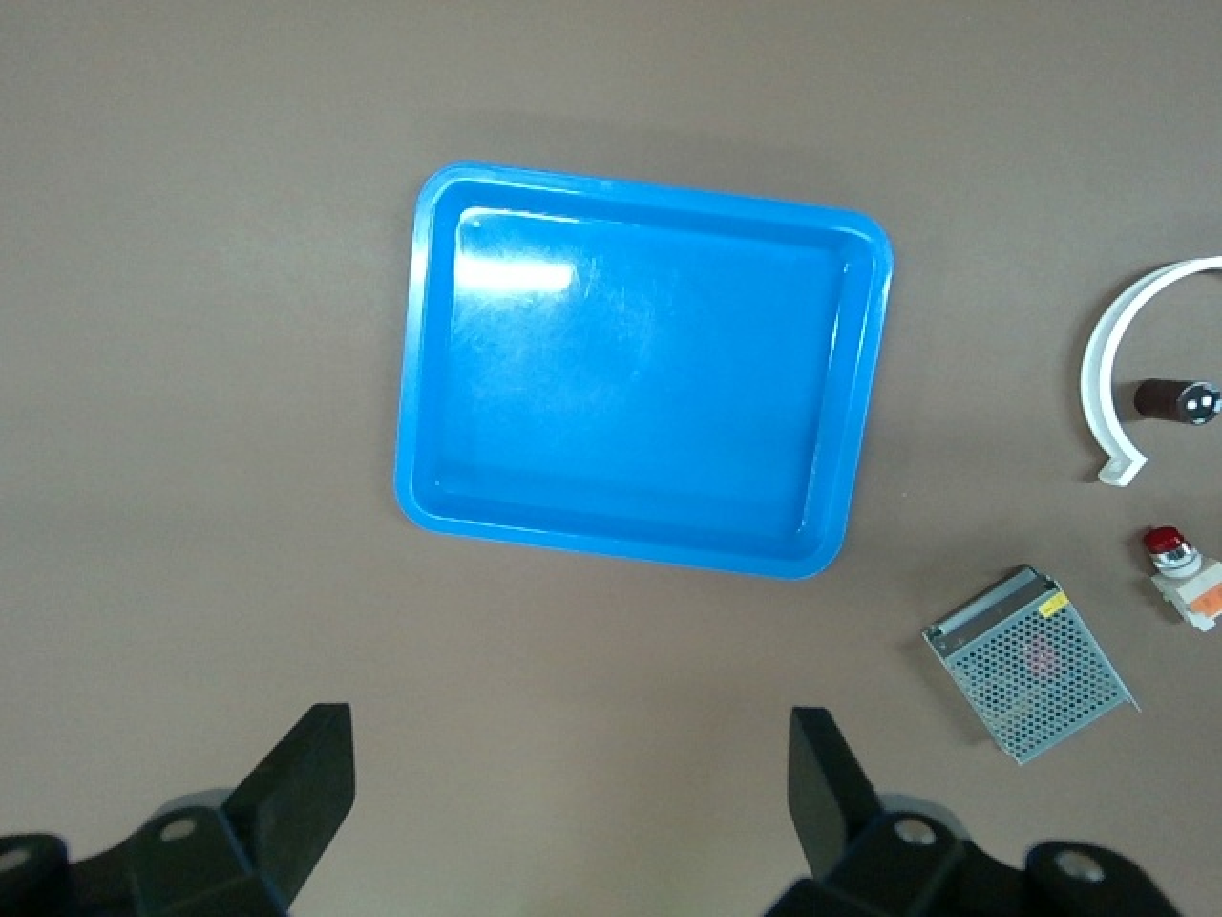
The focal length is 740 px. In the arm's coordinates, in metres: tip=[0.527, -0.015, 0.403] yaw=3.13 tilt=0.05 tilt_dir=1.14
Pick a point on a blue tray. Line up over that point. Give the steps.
Blue tray: pixel (436, 365)
Where the gripper would land: (615, 475)
Error right in the image ≈ -0.131 m
Error up in the image ≈ 0.085 m
Image right, in the arm's axes = (cos(yaw), sin(yaw)) = (cos(3.13), sin(3.13)) = (-1.000, 0.012)
Image up, in the arm's axes = (-sin(yaw), cos(yaw)) = (-0.012, -1.000)
Move = error right × image right + error up × image up = -0.131 × (-1.000, 0.012) + 0.085 × (-0.012, -1.000) = (0.130, -0.087) m
New position = tip + move = (0.527, -0.015) + (0.130, -0.087) = (0.657, -0.102) m
Length of the move = √(0.130² + (-0.087)²) = 0.156 m
Already lined up (within 0.02 m)? 0.156 ≥ 0.02, so no
